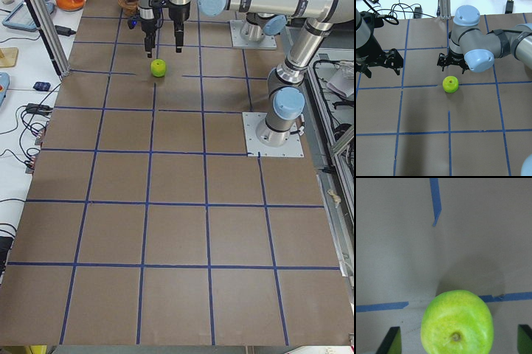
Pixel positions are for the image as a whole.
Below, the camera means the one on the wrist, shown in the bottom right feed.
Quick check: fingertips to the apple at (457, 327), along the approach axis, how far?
0.029 m
